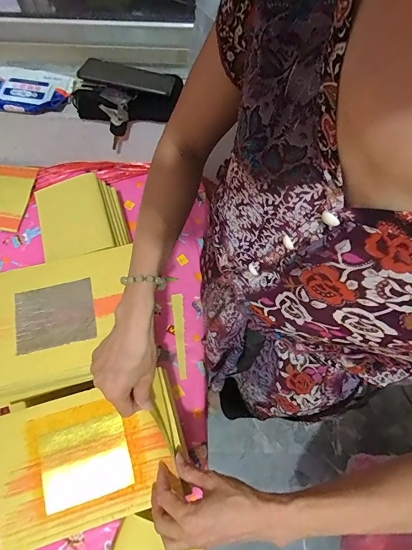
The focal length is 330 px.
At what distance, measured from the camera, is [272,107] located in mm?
234

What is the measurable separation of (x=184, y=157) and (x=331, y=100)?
0.211 metres

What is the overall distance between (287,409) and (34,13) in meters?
0.774

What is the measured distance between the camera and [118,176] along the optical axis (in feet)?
2.369

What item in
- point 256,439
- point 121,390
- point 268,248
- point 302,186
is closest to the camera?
point 302,186

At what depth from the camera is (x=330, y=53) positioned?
0.192 m

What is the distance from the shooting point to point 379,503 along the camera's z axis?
321 mm

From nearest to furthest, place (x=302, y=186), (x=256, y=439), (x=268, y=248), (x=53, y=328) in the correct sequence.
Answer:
(x=302, y=186) < (x=268, y=248) < (x=53, y=328) < (x=256, y=439)

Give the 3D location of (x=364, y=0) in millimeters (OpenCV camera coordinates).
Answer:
(79, -138, 170)

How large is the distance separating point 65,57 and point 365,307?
2.364 feet

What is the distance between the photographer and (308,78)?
20.9 cm

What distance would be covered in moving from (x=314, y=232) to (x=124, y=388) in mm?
265

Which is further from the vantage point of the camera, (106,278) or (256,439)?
(256,439)

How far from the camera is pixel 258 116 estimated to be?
0.244 metres

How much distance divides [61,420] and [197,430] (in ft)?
0.719

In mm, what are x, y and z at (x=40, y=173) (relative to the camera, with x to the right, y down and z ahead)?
(-366, -224, 716)

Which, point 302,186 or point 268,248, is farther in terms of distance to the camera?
point 268,248

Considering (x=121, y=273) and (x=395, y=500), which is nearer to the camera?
(x=395, y=500)

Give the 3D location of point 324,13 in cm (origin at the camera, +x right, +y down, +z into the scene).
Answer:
(6.8, -15.1, 19.3)

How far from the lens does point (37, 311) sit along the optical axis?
0.455 meters

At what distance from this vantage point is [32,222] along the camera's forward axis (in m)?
0.685

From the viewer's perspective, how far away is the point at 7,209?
0.686 m

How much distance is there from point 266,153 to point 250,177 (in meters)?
0.024
